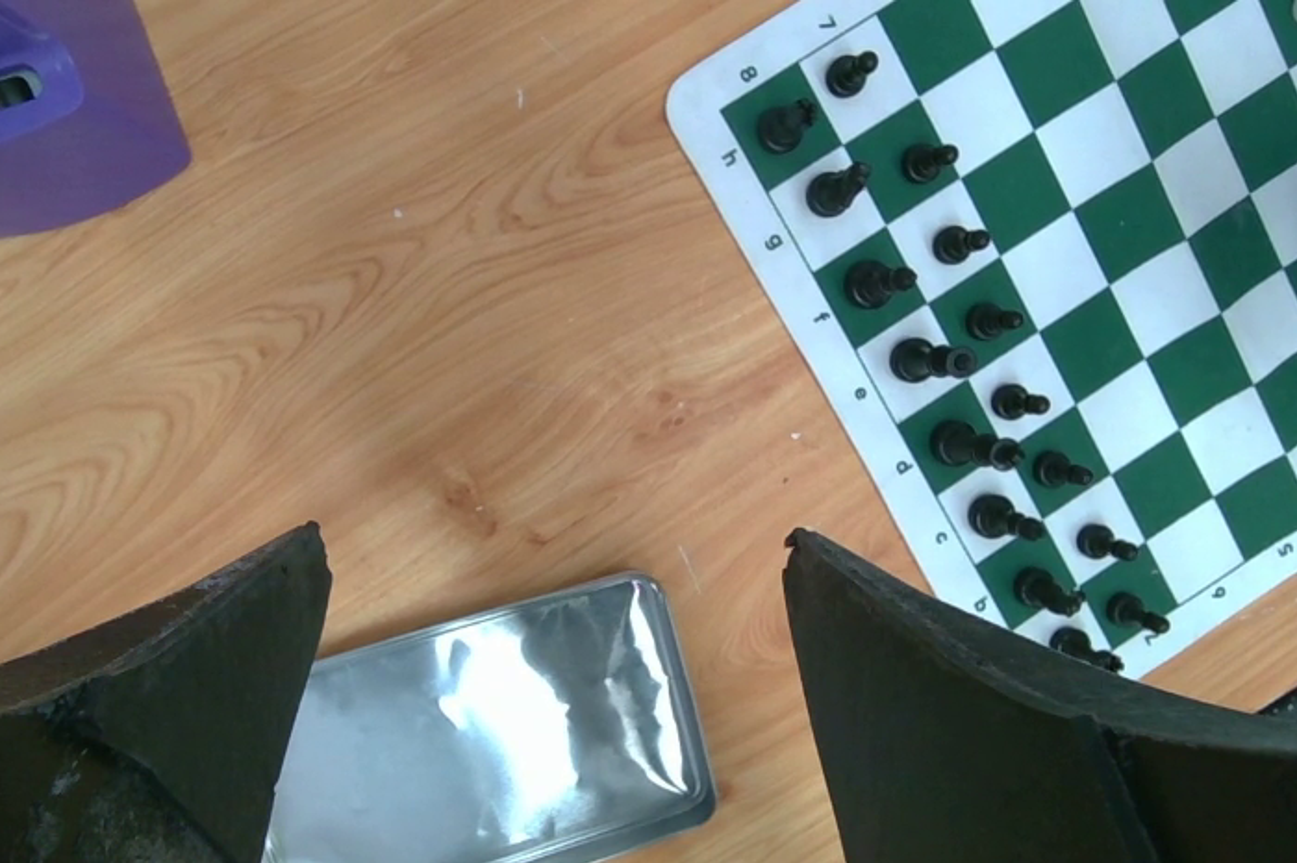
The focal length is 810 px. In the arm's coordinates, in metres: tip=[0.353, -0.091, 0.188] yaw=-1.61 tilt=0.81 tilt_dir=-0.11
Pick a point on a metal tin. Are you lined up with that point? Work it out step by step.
Metal tin: at (497, 754)
Spot straight below the gripper: (524, 457)
Error right in the picture ≈ -0.011 m
Error up in the picture ≈ -0.127 m
Picture right, in the arm's axes = (cos(yaw), sin(yaw)) = (cos(-1.61), sin(-1.61)) = (-0.039, -0.999)
Picture up, in the arm's axes = (-sin(yaw), cos(yaw)) = (0.999, -0.039)
Move = error right * picture right + error up * picture up = -0.011 * (-0.039, -0.999) + (-0.127) * (0.999, -0.039) = (-0.126, 0.016) m
New position = tip + move = (0.353, -0.091) + (-0.126, 0.016) = (0.227, -0.075) m
Length of the move = sqrt((-0.126)^2 + 0.016^2) = 0.127 m
Lined up (within 0.02 m)? 0.127 >= 0.02, so no
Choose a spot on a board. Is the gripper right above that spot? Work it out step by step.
Board: at (1134, 125)
Spot straight below the gripper: (524, 457)
Error right in the picture ≈ 0.255 m
Error up in the picture ≈ 0.142 m
Picture right, in the arm's axes = (cos(yaw), sin(yaw)) = (cos(-1.61), sin(-1.61)) = (-0.039, -0.999)
Picture up, in the arm's axes = (-sin(yaw), cos(yaw)) = (0.999, -0.039)
Move = error right * picture right + error up * picture up = 0.255 * (-0.039, -0.999) + 0.142 * (0.999, -0.039) = (0.132, -0.260) m
New position = tip + move = (0.353, -0.091) + (0.132, -0.260) = (0.485, -0.351) m
Length of the move = sqrt(0.132^2 + (-0.260)^2) = 0.292 m
Lined up (within 0.02 m)? 0.292 >= 0.02, so no
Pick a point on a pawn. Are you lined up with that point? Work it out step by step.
Pawn: at (960, 241)
Spot straight below the gripper: (524, 457)
Error right in the picture ≈ 0.174 m
Error up in the picture ≈ 0.089 m
Picture right, in the arm's axes = (cos(yaw), sin(yaw)) = (cos(-1.61), sin(-1.61)) = (-0.039, -0.999)
Picture up, in the arm's axes = (-sin(yaw), cos(yaw)) = (0.999, -0.039)
Move = error right * picture right + error up * picture up = 0.174 * (-0.039, -0.999) + 0.089 * (0.999, -0.039) = (0.082, -0.177) m
New position = tip + move = (0.353, -0.091) + (0.082, -0.177) = (0.435, -0.268) m
Length of the move = sqrt(0.082^2 + (-0.177)^2) = 0.195 m
Lined up (within 0.02 m)? 0.195 >= 0.02, so no
